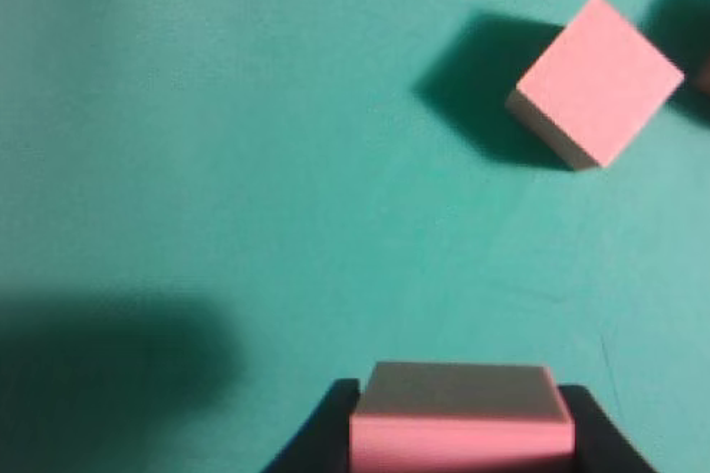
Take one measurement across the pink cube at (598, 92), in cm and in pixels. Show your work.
True size ≈ 3.0 cm
Endpoints: (547, 48), (640, 129)
Size in the image = √((640 - 547)² + (129 - 48)²) = 123 px
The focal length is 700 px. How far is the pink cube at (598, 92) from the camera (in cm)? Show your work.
Depth = focal length × true size / size in the image = 700 × 3.0 / 123 = 17.1 cm
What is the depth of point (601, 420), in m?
0.102
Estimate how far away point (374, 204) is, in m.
0.198
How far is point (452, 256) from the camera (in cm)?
20.0
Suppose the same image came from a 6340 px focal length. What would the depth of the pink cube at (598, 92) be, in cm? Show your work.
Depth = focal length × true size / size in the image = 6340 × 3.0 / 123 = 154.6 cm
